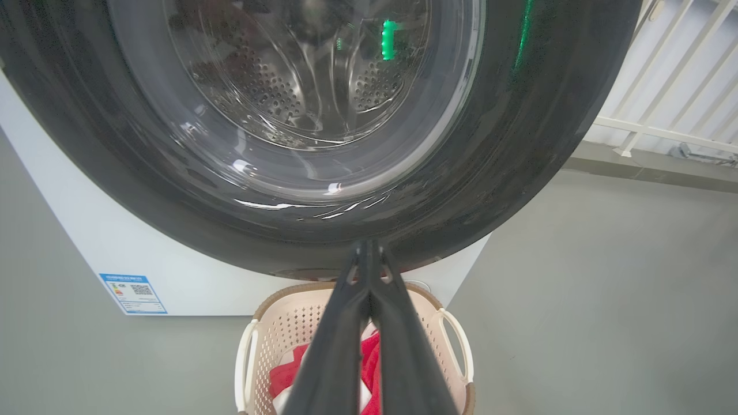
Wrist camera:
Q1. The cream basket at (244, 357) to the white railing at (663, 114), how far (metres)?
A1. approx 1.809 metres

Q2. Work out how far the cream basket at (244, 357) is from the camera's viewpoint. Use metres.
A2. About 0.314 metres from the camera.

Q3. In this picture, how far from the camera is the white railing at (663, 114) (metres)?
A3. 1.198 metres.

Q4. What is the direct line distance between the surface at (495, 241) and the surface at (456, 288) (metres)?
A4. ~0.333 metres

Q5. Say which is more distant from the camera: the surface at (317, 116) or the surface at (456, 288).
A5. The farther one is the surface at (456, 288).

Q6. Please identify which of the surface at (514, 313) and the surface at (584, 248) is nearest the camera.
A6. It looks like the surface at (514, 313) is nearer.

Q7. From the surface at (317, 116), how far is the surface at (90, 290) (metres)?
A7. That's roughly 0.541 metres.

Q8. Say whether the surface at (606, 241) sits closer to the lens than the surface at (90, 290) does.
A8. No.

